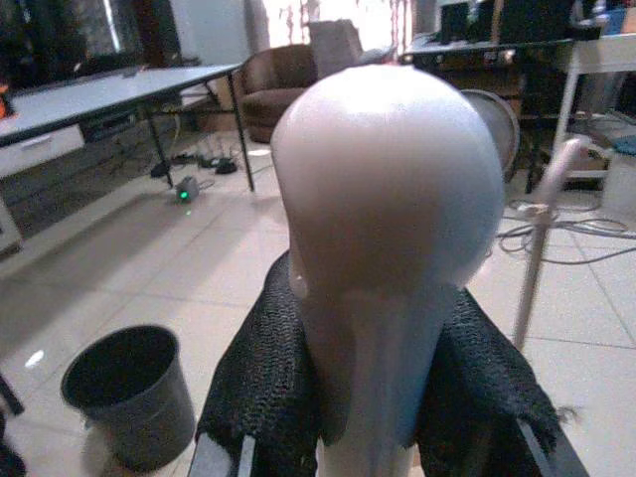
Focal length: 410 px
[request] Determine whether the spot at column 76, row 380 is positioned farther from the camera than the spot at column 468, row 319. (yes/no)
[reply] yes
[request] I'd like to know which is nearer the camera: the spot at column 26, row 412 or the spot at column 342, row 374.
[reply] spot at column 342, row 374
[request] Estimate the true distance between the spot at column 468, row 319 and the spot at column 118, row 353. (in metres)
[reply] 1.019
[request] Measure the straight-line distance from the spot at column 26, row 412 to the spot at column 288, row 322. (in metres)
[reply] 1.291
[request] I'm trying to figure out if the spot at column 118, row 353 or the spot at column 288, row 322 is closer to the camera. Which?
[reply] spot at column 288, row 322
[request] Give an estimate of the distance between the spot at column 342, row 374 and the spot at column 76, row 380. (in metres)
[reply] 0.980
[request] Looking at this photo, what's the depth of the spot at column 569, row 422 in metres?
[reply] 0.885
